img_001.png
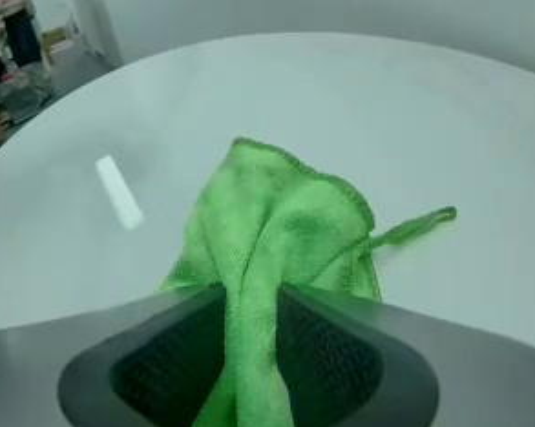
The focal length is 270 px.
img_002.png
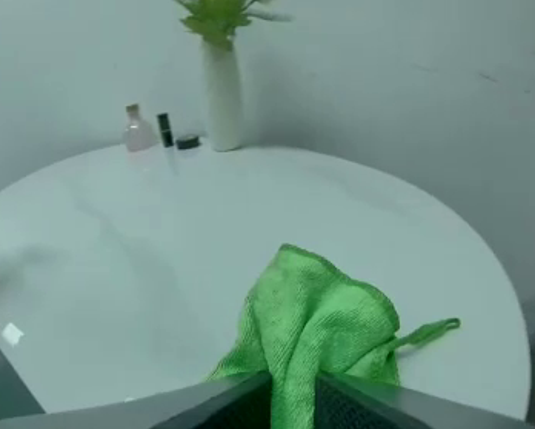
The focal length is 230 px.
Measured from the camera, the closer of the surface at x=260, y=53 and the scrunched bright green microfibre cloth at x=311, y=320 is the scrunched bright green microfibre cloth at x=311, y=320.
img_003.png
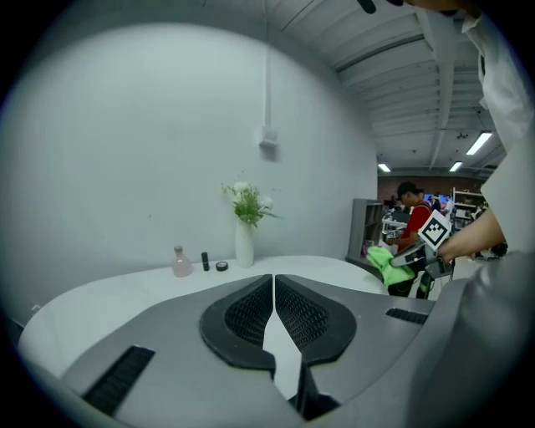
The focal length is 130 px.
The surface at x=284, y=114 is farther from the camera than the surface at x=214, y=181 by 13 cm.
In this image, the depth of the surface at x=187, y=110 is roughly 39 cm.
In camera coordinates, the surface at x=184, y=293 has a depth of 30 cm.
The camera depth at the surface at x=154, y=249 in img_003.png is 40 cm.
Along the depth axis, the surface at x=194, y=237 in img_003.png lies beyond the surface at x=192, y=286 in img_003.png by 14 cm.
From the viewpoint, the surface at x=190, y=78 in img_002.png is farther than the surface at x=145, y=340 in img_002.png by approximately 39 cm.
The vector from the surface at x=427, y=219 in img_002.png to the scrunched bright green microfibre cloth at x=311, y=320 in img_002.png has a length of 19 cm.
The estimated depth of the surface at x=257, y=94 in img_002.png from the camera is 50 cm.
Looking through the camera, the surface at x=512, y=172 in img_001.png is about 16 cm away.
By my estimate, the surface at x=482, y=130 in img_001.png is 19 cm from the camera.
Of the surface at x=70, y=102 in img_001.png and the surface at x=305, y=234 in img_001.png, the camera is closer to the surface at x=305, y=234 in img_001.png.
